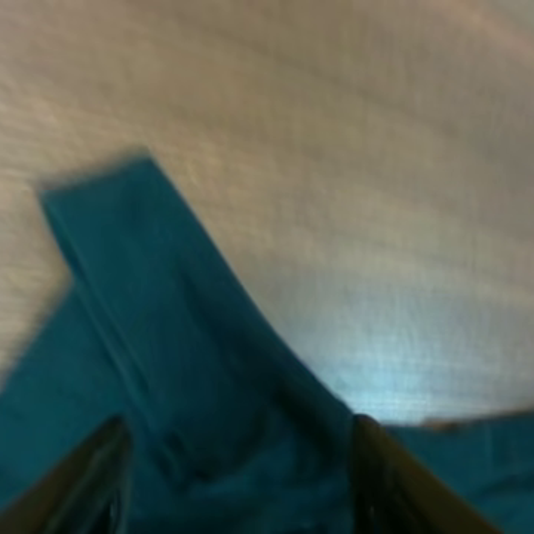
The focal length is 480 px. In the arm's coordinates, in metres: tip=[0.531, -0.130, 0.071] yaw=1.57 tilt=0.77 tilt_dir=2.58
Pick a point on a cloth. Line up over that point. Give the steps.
Cloth: pixel (156, 349)
Where the gripper would land: (135, 400)
Gap right in the picture ≈ 0.006 m
Gap up in the picture ≈ 0.018 m
Picture right, in the arm's axes = (cos(yaw), sin(yaw)) = (cos(1.57), sin(1.57)) = (0.001, 1.000)
Picture up, in the arm's axes = (-sin(yaw), cos(yaw)) = (-1.000, 0.001)
Move = gap right * picture right + gap up * picture up = 0.006 * (0.001, 1.000) + 0.018 * (-1.000, 0.001) = (-0.018, 0.006) m
New position = tip + move = (0.531, -0.130) + (-0.018, 0.006) = (0.513, -0.124) m
Length of the move = sqrt((-0.018)^2 + 0.006^2) = 0.019 m
Lined up already (within 0.02 m)? 0.019 < 0.02, so yes
